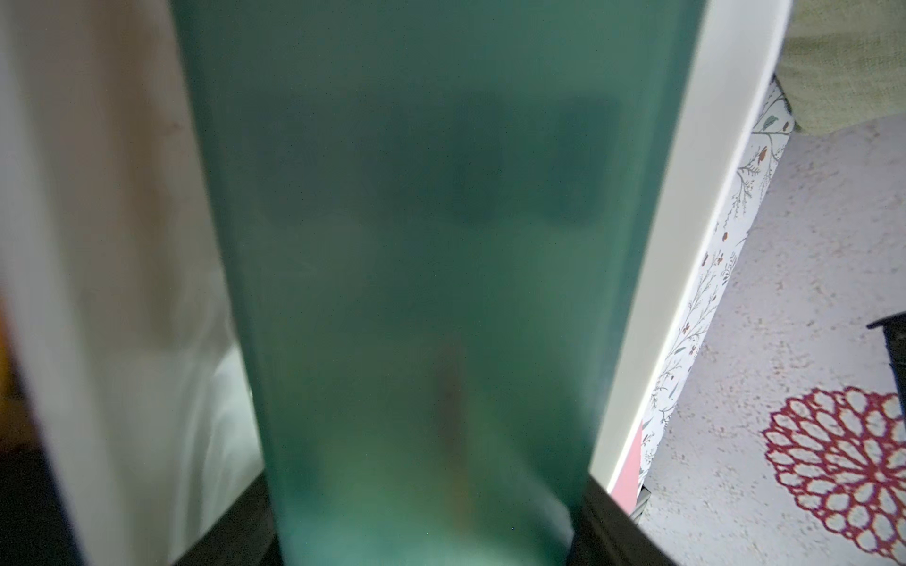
Measured sideways from the fingers, the position of the floral table cover at (735, 220) is 264 mm right.
The forward offset of the floral table cover at (735, 220) from the gripper's fingertips along the approach axis is 203 mm.
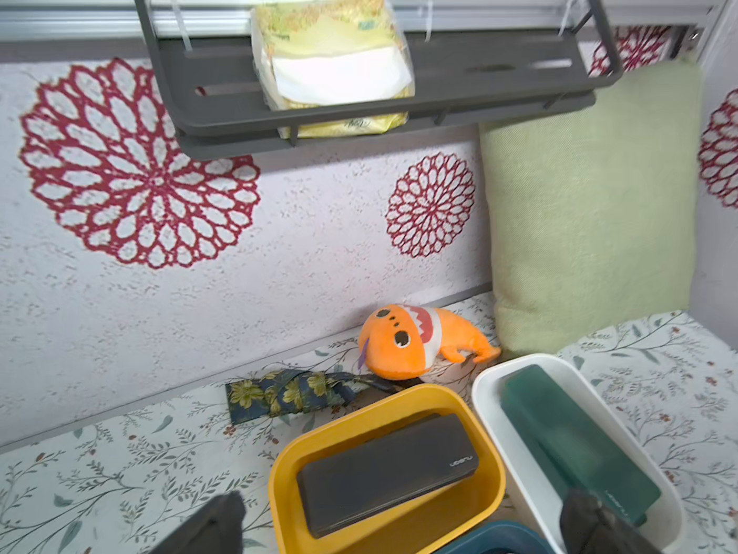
Measured sideways from the fingers, the position of the yellow plastic tub at (283, 492) is 140 mm left.
The forward offset of the yellow plastic tub at (283, 492) from the gripper's fingertips along the approach axis is 196 mm.
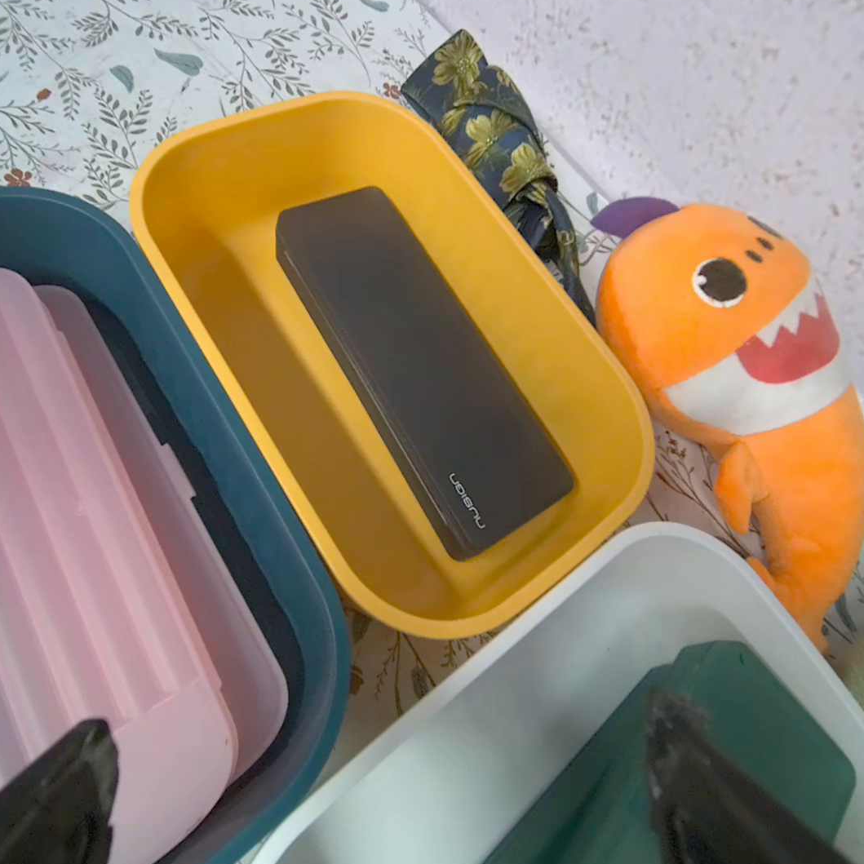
Measured sideways from the fingers, the position of the white tub at (493, 708) is 49 mm right.
The forward offset of the black case at (418, 370) from the gripper's fingertips along the approach axis is 200 mm.
